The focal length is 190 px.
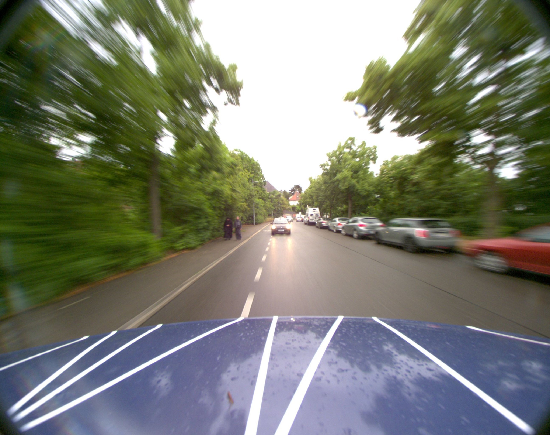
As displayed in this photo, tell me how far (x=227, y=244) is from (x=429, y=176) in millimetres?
10808

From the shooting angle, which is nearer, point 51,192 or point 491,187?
point 51,192

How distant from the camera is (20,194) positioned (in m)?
2.98

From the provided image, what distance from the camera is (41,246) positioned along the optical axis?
3375 millimetres

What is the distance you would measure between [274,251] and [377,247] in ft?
16.9

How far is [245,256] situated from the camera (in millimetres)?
8366

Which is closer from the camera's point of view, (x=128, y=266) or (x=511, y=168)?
(x=128, y=266)

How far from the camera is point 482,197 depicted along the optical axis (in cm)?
1166

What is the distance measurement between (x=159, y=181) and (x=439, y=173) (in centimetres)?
1273

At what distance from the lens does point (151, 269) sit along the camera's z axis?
6.02 metres

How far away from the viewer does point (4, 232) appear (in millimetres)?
2857

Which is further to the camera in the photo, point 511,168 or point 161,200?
point 511,168

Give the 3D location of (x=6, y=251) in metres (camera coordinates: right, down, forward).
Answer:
(-3.92, 0.46, 2.81)

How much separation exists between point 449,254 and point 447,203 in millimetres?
8123

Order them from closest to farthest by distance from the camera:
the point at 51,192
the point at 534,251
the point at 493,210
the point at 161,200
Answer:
the point at 51,192 < the point at 534,251 < the point at 493,210 < the point at 161,200

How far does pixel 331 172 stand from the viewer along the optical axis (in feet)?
66.5

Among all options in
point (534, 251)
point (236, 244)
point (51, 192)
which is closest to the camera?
point (51, 192)

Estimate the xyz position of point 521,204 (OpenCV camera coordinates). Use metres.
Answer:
(13.86, -0.86, 10.92)

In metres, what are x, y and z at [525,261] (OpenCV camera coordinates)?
(5.51, 0.93, 4.27)

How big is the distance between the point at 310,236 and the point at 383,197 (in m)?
9.69

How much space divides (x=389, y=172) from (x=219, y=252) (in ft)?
56.1

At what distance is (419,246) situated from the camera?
24.2 ft

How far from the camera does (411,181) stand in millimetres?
16883
